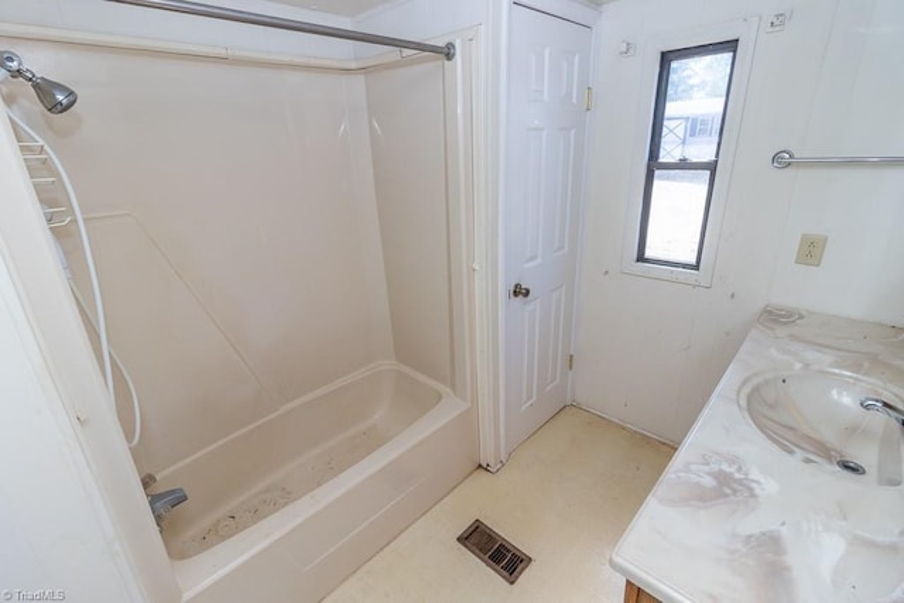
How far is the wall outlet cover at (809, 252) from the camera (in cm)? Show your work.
Opposite edges: (816, 234), (807, 266)
Real span ≈ 12.1 cm
Span in pixels = √((816 − 807)² + (266 − 234)²) = 33 px
Focal length ≈ 400 px
Distance = focal length × real span / span in pixels = 400 × 12.1 / 33 = 146.7 cm
